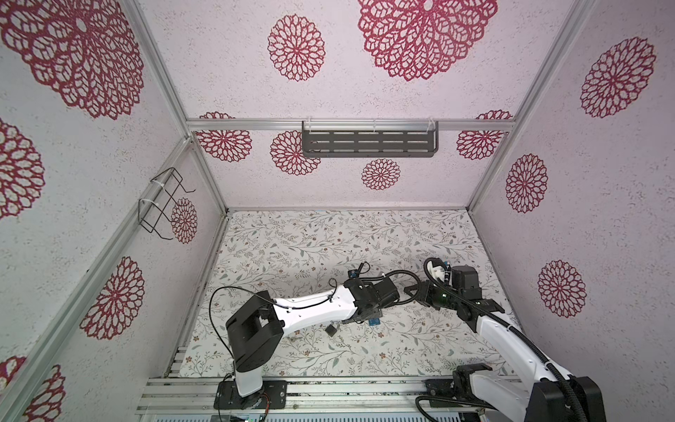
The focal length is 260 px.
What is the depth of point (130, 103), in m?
0.712
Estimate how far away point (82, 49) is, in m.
0.577
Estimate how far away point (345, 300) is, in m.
0.552
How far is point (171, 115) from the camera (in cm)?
89.3
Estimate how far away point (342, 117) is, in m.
0.945
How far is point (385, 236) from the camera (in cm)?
113.3
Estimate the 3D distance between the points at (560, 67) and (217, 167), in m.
1.236
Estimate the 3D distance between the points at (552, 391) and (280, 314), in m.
0.451
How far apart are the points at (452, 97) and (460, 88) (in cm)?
3.1
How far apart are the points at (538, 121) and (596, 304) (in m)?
0.595
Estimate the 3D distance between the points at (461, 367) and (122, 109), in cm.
111.6
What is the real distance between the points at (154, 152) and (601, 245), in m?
1.279
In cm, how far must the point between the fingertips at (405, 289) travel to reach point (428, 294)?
10.9
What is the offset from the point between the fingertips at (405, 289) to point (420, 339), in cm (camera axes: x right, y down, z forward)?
5.5, 16.8, 1.7
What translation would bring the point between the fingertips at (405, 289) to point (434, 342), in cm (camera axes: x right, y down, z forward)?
9.8, 17.6, 1.5
